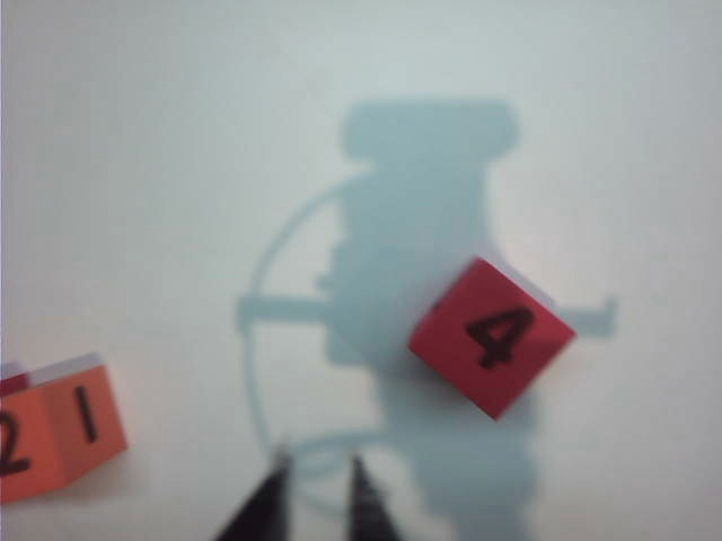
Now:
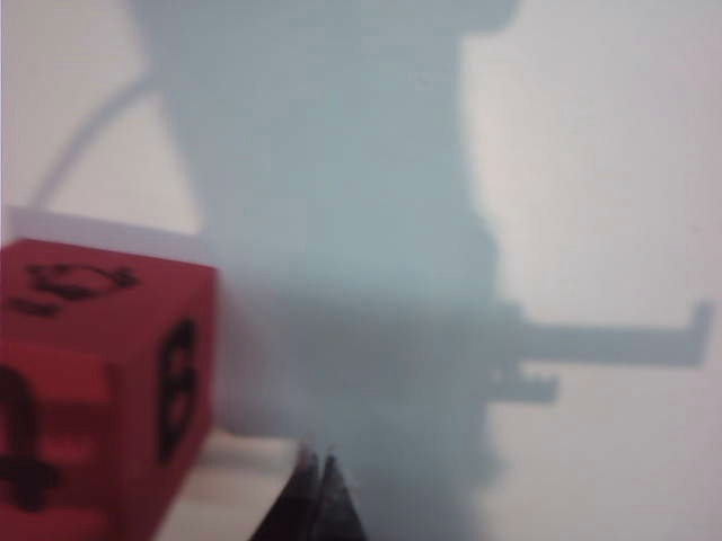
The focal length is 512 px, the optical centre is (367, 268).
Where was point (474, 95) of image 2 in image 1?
[294, 255]
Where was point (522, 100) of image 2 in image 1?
[313, 251]
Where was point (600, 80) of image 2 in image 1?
[341, 235]
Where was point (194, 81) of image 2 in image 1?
[184, 280]
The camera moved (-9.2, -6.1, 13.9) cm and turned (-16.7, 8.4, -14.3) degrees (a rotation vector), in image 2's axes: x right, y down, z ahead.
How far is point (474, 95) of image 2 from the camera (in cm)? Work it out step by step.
Match in image 1: (294, 255)
Lens distortion: small
Without the rotation = (294, 255) rotated by (16.7, -8.4, 14.3) degrees = (235, 69)
Parallax in x = 235 - 474 = -239 px
Pixels from centre = 235 - 367 = -132 px
Depth = (focal length * move right - pixels from centre * move ahead) / parallax = (512 * (-9.2) - (-132) * 13.9) / (-239) = (-4710.4 - (-1834.8)) / (-239) = -2875.6 / (-239) = 12.0 cm
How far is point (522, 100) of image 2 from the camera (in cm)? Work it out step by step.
Match in image 1: (313, 251)
Lens distortion: small
Without the rotation = (313, 251) rotated by (16.7, -8.4, 14.3) degrees = (256, 70)
Parallax in x = 256 - 522 = -266 px
Pixels from centre = 256 - 367 = -111 px
Depth = (focal length * move right - pixels from centre * move ahead) / parallax = (512 * (-9.2) - (-111) * 13.9) / (-266) = (-4710.4 - (-1542.9)) / (-266) = -3167.5 / (-266) = 11.9 cm
